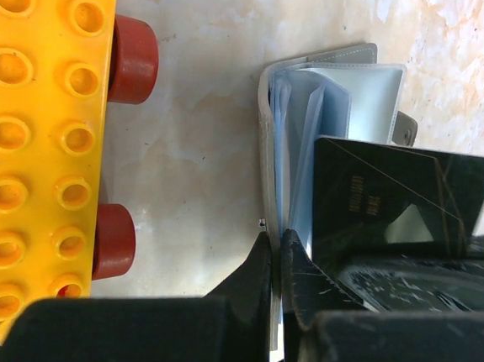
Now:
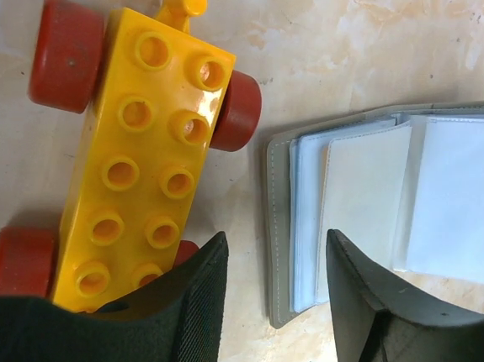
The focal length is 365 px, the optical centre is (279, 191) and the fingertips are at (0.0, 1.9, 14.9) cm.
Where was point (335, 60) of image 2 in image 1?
[241, 14]
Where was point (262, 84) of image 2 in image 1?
[162, 38]
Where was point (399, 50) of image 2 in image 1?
[307, 2]
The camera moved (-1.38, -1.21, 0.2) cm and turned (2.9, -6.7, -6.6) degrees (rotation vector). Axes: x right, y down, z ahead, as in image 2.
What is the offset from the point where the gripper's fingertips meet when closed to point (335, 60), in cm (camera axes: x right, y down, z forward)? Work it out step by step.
Match in image 1: (241, 14)
Lens distortion: small
With the camera's turn undone = (241, 14) rotated by (-2.9, 6.7, 6.6) degrees = (303, 36)
Disparity in x = 303 - 335 = -32 px
Pixels from centre = 303 - 279 = 24 px
Depth = (focal length * move right - pixels from centre * move ahead) / disparity = (365 * (-1.38) - 24 * 0.2) / (-32) = (-503.7 - 4.8) / (-32) = -508.5 / (-32) = 15.9 cm
Right of the camera = (x - centre x) * depth / focal length = (335 - 279) * 15.9 / 365 = 2.4 cm
Down from the camera = (y - centre y) * depth / focal length = (60 - 191) * 15.9 / 365 = -5.7 cm
From the fingertips = (right, down, depth) - fingertips = (2.4, -5.7, 15.9) - (0.0, 1.9, 14.9) = (2.4, -7.6, 1.0) cm
Between the fingers? no
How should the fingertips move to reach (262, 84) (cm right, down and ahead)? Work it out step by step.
Match in image 1: (162, 38)
Lens distortion: small
With the camera's turn undone = (162, 38) rotated by (-2.9, 6.7, 6.6) degrees = (226, 54)
Disparity in x = 226 - 262 = -36 px
Pixels from centre = 226 - 279 = -53 px
Depth = (focal length * move right - pixels from centre * move ahead) / disparity = (365 * (-1.38) - (-53) * 0.2) / (-36) = (-503.7 - (-10.6)) / (-36) = -493.1 / (-36) = 13.7 cm
Right of the camera = (x - centre x) * depth / focal length = (262 - 279) * 13.7 / 365 = -0.6 cm
Down from the camera = (y - centre y) * depth / focal length = (84 - 191) * 13.7 / 365 = -4.0 cm
From the fingertips = (right, down, depth) - fingertips = (-0.6, -4.0, 13.7) - (0.0, 1.9, 14.9) = (-0.6, -5.9, -1.2) cm
Between the fingers? no
